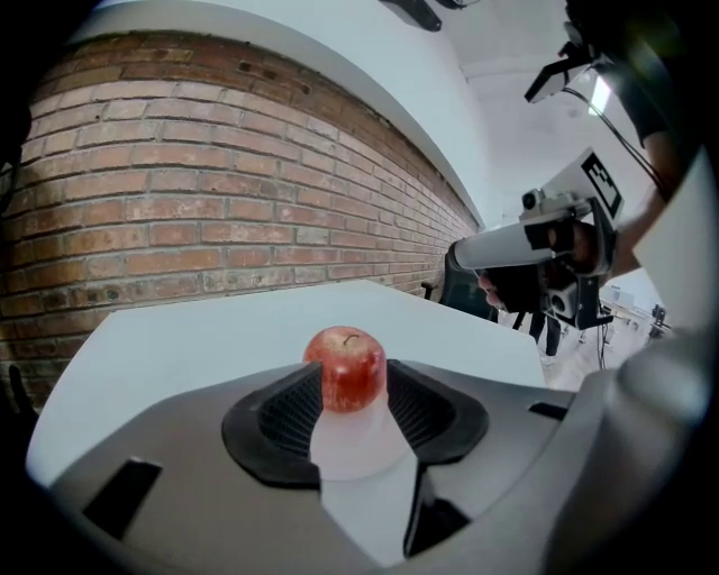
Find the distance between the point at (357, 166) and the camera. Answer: approx. 52.6cm
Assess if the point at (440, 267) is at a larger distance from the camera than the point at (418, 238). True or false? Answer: true
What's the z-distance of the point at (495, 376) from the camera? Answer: approx. 19.4cm
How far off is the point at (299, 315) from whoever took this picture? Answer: approx. 33.5cm
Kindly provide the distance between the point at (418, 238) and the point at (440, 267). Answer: approx. 56.0cm
